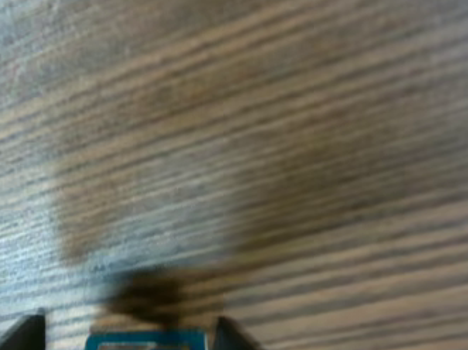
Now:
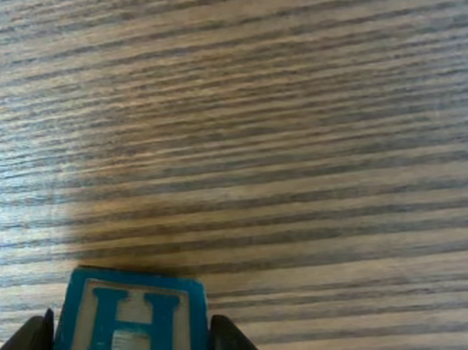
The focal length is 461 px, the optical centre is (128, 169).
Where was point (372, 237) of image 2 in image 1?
[384, 279]
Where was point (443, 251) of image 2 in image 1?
[459, 283]
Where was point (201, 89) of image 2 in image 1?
[189, 180]
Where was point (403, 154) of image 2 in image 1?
[391, 205]
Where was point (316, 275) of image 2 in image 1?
[339, 318]
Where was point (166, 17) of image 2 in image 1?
[145, 130]
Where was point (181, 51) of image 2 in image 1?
[164, 153]
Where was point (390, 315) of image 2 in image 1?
[425, 345]
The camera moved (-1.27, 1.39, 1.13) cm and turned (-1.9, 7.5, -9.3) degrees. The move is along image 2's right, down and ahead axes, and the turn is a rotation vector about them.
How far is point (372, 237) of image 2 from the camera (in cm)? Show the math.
Match in image 1: (384, 279)
Lens distortion: small
Without the rotation = (384, 279) rotated by (1.9, -7.5, 9.3) degrees = (290, 290)
Disparity in x = 290 − 372 = -82 px
Pixels from centre = 290 − 128 = 162 px
Depth = (focal length × move right − pixels from centre × move ahead) ÷ disparity = (461 × (-1.27) − 162 × 1.13) ÷ (-82) = (-585.47 − 183.06) ÷ (-82) = -768.53 ÷ (-82) = 9.4 cm
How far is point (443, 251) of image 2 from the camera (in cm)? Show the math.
Match in image 1: (459, 283)
Lens distortion: too large to triangulate
Depth by eye ≈ 9.4 cm
